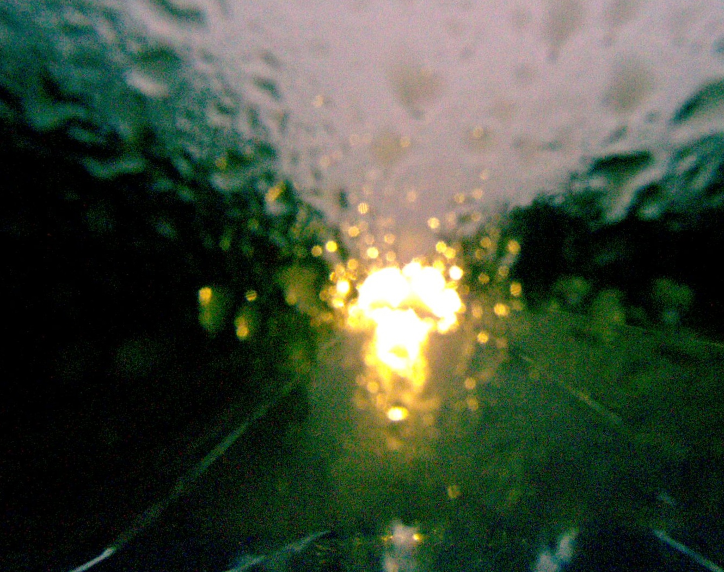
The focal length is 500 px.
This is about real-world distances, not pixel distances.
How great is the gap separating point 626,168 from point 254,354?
25340mm

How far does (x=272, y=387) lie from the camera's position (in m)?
7.91

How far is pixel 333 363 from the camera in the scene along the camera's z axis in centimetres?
984

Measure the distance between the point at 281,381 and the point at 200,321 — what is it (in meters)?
8.23

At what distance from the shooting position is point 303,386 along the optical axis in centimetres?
790

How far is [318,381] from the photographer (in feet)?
27.1

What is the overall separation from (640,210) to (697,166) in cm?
419

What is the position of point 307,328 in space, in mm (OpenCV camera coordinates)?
(-1778, 1408, 16651)

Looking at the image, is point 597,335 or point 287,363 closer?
point 287,363

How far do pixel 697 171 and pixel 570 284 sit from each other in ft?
39.0

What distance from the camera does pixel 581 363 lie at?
8.94m

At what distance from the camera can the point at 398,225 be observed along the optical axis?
310 centimetres

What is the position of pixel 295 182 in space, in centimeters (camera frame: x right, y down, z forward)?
(-990, -1561, 7601)

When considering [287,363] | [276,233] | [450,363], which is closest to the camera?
[450,363]

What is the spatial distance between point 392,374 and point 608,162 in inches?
963

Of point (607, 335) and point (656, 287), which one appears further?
point (656, 287)

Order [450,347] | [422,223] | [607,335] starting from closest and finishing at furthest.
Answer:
[422,223], [450,347], [607,335]

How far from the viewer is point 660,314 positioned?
1617 centimetres

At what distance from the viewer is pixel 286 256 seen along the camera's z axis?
17692mm

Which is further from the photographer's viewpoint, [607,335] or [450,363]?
[607,335]

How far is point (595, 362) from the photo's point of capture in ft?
29.6

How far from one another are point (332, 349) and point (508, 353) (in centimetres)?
411

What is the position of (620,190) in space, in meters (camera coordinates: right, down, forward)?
(14.75, -5.48, 27.11)
